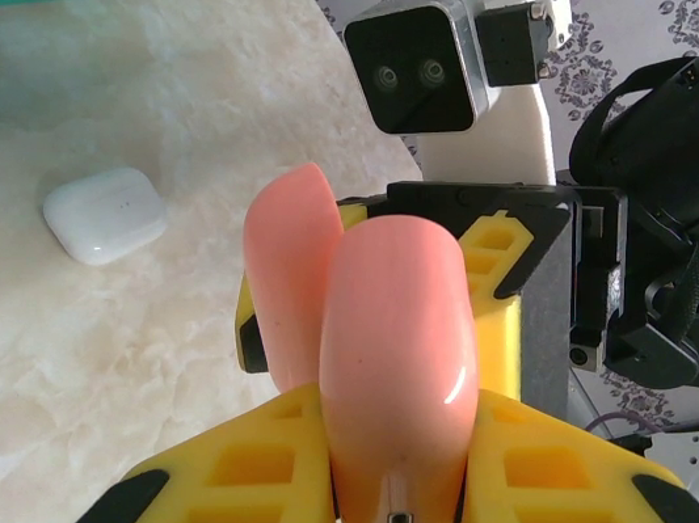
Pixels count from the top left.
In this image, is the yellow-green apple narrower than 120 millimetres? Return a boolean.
not in frame

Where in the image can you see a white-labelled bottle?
not in frame

